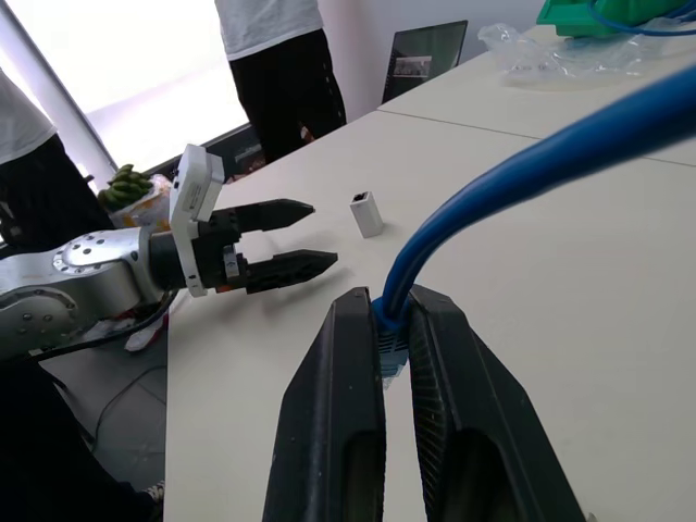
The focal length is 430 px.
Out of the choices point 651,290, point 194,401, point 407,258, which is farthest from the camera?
point 194,401

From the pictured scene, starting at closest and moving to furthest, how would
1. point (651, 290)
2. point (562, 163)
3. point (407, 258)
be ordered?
point (562, 163) < point (407, 258) < point (651, 290)

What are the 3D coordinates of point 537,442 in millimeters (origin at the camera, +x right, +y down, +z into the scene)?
(27, 25, 58)

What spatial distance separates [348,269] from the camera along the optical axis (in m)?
0.34

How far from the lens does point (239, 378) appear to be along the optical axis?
28.5 centimetres

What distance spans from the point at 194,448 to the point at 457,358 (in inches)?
9.23

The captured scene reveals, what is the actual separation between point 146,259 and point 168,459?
14.7cm

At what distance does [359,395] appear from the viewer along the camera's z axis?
2.47 inches

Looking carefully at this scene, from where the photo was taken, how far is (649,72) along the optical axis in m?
0.43

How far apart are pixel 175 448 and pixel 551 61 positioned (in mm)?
580

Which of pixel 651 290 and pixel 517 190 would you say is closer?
pixel 517 190

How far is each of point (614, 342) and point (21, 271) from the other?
0.37m

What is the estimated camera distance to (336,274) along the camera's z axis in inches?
13.59

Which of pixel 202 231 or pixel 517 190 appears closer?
pixel 517 190

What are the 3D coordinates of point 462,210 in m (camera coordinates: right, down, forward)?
(0.017, -0.007, 0.061)

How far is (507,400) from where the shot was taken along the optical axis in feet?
0.20

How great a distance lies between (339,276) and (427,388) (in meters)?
0.27

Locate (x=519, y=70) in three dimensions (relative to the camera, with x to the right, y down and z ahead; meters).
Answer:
(0.236, -0.256, 0.560)

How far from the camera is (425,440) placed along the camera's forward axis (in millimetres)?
67

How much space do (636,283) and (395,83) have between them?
44.18 inches

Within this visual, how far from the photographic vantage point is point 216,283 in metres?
0.34

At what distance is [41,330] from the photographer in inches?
11.69

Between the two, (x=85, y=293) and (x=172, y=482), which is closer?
(x=172, y=482)
